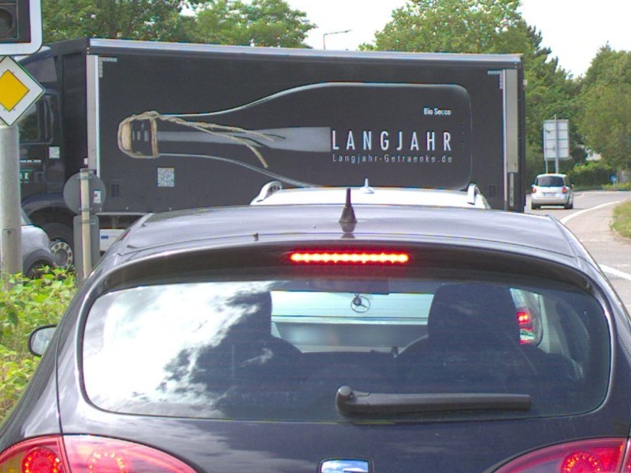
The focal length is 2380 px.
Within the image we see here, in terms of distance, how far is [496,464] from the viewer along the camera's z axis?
15.7 ft

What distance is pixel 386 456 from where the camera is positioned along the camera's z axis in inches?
192

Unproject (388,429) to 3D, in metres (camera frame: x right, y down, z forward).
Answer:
(0.15, 0.39, 4.84)

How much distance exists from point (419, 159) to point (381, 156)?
0.66 m

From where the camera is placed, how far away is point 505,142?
3661cm

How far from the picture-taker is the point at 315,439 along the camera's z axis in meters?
4.97

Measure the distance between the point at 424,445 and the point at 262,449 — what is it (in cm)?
37

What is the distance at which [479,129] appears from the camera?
36.3m

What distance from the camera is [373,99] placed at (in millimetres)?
35473

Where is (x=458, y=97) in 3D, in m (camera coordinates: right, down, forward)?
(2.18, -2.12, 36.37)

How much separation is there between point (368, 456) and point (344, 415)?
52 centimetres

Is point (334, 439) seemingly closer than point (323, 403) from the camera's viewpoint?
Yes

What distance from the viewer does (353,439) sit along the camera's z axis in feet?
16.0

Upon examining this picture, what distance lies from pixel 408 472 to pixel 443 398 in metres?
0.88

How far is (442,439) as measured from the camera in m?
4.86

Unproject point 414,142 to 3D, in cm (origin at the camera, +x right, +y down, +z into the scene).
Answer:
(148, -141, 3579)

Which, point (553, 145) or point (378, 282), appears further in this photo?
point (553, 145)

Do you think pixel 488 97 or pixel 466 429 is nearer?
pixel 466 429

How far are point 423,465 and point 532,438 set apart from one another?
0.23m

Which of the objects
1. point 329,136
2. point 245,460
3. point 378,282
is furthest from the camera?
point 329,136

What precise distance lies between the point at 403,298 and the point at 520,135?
3211cm

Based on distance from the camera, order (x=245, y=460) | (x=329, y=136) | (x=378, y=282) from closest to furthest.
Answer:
(x=245, y=460) → (x=378, y=282) → (x=329, y=136)

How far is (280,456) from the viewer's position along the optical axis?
15.8 ft
